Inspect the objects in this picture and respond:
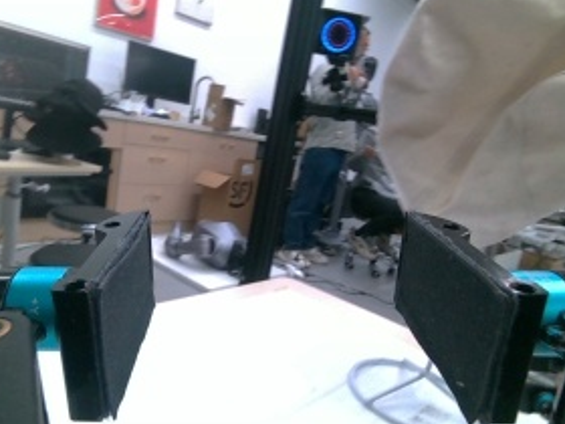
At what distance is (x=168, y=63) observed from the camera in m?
3.440

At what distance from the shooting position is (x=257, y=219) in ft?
5.266

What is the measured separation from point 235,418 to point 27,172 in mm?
1366

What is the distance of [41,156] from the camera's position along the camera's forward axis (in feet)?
5.397

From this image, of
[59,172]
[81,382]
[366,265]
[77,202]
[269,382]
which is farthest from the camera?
[366,265]

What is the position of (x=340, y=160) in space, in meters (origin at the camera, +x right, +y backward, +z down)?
(0.413, -3.323, -0.380)

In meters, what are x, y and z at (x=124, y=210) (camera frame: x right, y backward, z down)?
(-1.120, -2.991, -0.008)

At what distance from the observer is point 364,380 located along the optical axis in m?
0.498

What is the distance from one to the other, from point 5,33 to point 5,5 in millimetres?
1408

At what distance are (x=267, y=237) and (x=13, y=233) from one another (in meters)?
1.140

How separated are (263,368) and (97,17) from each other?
340.9cm

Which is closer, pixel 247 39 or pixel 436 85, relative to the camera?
pixel 436 85

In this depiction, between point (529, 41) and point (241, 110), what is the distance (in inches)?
153.48

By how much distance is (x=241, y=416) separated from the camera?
0.384 meters

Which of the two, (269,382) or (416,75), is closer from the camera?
(416,75)

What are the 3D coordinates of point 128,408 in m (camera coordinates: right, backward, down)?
(-0.132, -0.358, 0.168)

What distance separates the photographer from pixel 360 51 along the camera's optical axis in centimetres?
136.4

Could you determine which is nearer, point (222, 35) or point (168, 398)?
point (168, 398)

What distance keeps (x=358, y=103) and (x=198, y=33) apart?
2.825m

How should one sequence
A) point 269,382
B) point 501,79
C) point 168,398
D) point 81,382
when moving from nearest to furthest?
point 81,382 → point 501,79 → point 168,398 → point 269,382

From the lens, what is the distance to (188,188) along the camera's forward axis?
10.992ft

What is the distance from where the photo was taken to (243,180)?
3242mm

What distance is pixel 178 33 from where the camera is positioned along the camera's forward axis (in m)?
3.665
